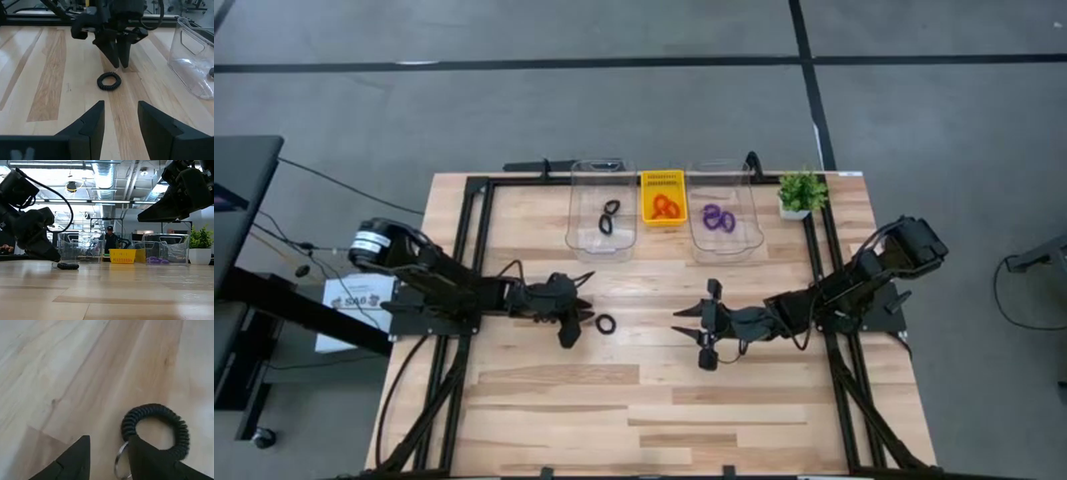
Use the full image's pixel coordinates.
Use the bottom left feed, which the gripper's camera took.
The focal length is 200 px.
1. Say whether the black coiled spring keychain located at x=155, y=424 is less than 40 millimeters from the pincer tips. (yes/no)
no
